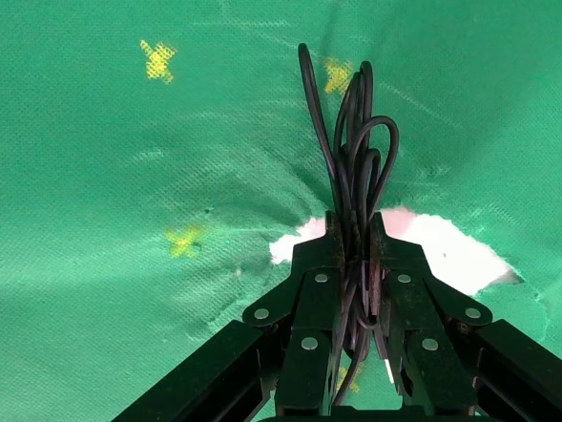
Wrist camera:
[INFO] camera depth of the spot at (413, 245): 12.8 centimeters
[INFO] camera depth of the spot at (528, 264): 16.6 centimeters
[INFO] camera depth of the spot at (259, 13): 15.1 centimeters
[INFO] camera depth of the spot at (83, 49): 15.3 centimeters
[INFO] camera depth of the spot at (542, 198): 16.2 centimeters
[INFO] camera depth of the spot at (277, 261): 16.5 centimeters
